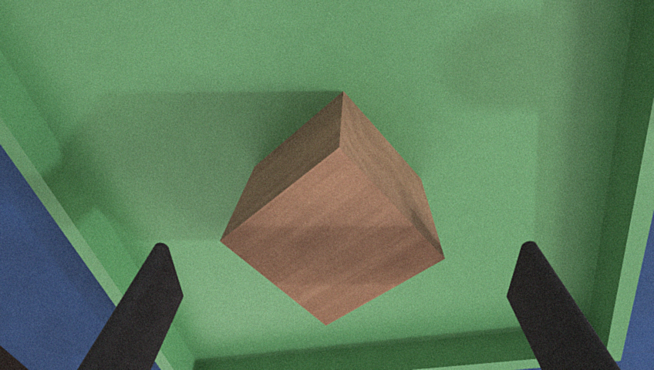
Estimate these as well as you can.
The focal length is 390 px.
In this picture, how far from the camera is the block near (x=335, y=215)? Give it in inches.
4.3 in.

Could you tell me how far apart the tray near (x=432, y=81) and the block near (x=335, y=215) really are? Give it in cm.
6.2 cm.

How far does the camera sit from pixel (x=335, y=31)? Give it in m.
0.129 m.

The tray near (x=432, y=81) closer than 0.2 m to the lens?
Yes.

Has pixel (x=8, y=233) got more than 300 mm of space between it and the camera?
No.

